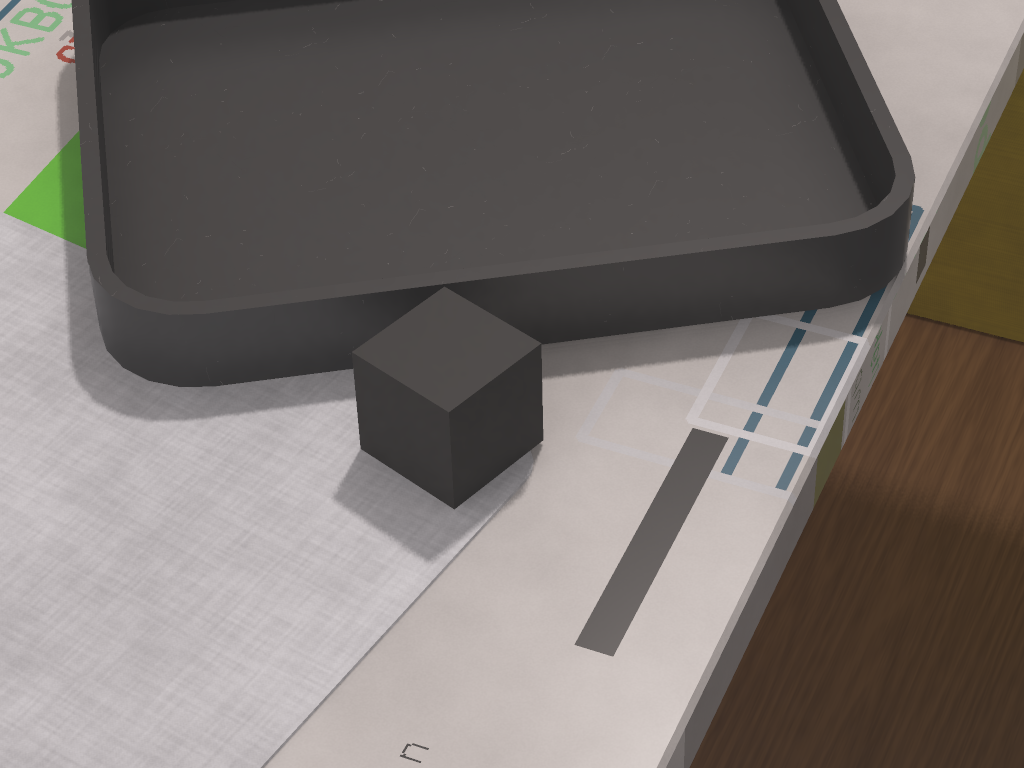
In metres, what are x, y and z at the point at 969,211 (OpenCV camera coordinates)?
(0.365, -0.138, 1.970)

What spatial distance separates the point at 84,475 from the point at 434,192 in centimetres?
18.2

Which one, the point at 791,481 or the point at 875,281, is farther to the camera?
the point at 875,281

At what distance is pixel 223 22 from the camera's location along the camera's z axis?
0.998 metres

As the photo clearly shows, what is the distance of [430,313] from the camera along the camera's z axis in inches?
31.50

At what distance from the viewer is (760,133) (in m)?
0.934

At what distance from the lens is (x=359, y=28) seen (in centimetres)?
99.2

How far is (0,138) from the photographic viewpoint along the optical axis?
951 mm

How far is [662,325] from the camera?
33.69 inches

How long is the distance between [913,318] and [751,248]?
1.252 m

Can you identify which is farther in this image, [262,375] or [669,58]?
[669,58]

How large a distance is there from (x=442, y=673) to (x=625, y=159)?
0.839 feet

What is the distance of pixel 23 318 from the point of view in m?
0.869

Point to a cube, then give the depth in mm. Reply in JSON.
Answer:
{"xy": [449, 396], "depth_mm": 771}

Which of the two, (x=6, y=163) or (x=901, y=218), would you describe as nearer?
(x=901, y=218)

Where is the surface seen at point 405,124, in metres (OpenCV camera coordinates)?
(-0.041, -0.099, 0.943)

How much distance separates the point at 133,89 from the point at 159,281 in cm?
11.9

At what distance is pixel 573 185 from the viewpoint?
913 mm
